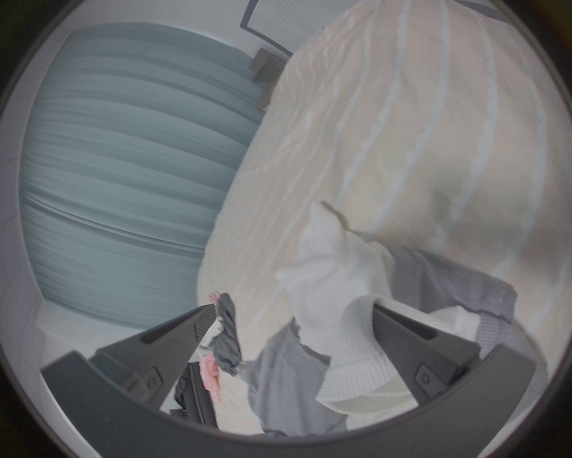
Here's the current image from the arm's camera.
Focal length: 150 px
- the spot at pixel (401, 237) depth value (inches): 6.1
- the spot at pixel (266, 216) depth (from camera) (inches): 17.9
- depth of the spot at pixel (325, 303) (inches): 7.7
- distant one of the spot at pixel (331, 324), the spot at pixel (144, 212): spot at pixel (144, 212)
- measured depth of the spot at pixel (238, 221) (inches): 26.6
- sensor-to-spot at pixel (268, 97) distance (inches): 37.2
